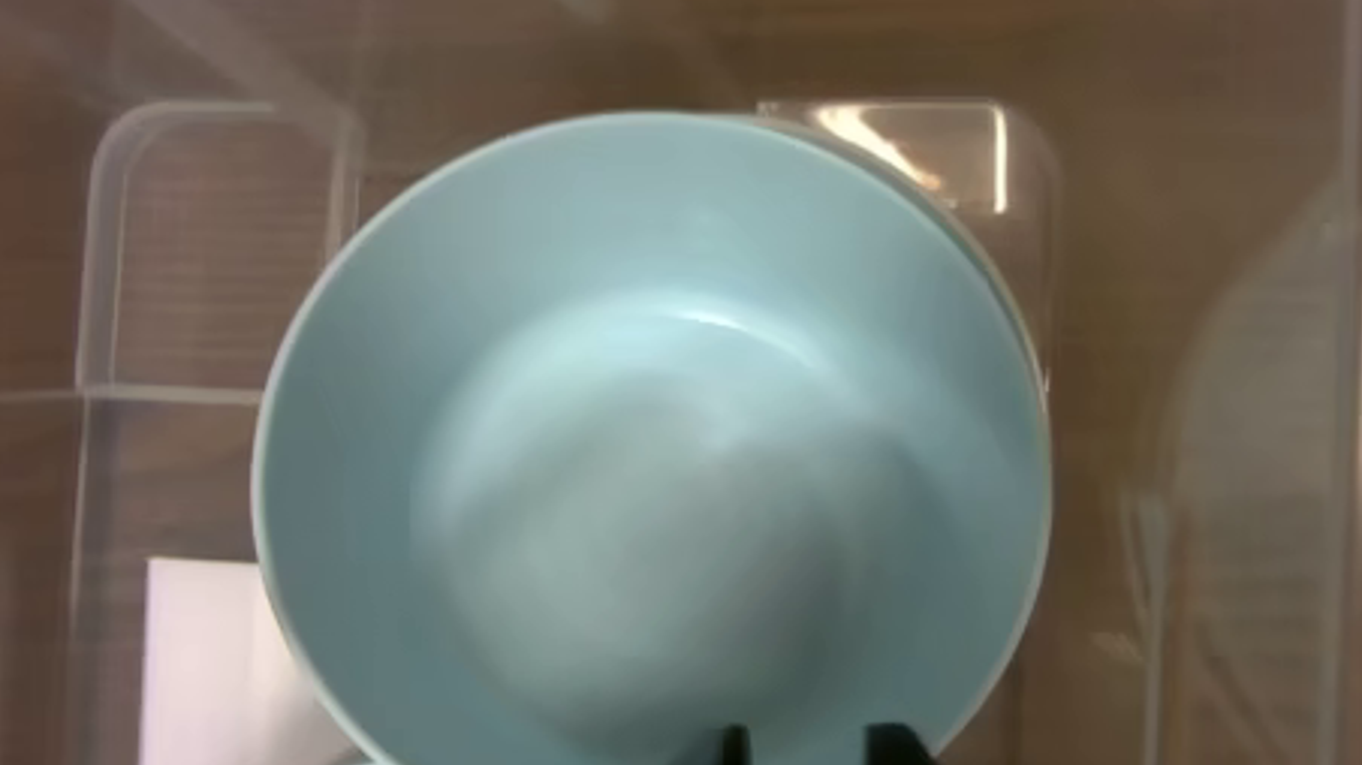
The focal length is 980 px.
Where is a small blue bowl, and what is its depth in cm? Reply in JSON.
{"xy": [652, 456], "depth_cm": 18.5}
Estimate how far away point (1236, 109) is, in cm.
21.6
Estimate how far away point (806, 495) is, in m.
0.18
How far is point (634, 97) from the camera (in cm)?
23.8
